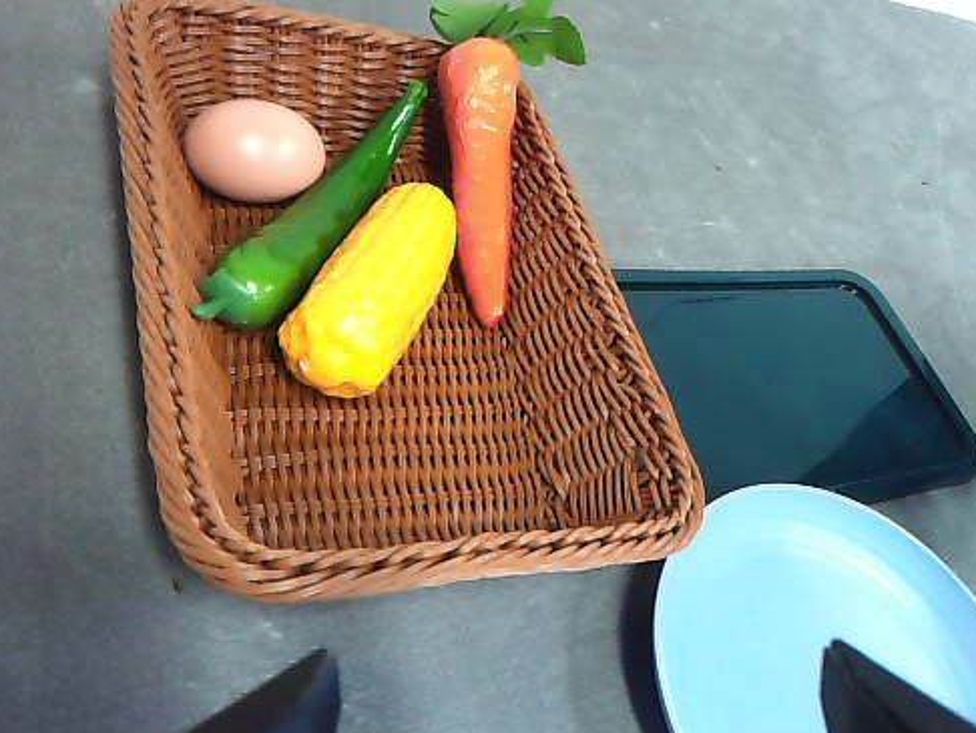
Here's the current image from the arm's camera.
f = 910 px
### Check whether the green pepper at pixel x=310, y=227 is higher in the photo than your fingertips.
Yes.

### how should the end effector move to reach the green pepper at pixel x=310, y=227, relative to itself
Move 4.6 inches to the left, 0.9 inches up and 11.5 inches forward.

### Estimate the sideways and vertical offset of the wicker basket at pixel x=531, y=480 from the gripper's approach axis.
In the gripper's frame, pointing the fingers straight at the wicker basket at pixel x=531, y=480 calls for a shift of 1.0 inches to the left and 3.3 inches down.

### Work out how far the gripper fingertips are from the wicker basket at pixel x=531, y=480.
11.1 inches in a straight line.

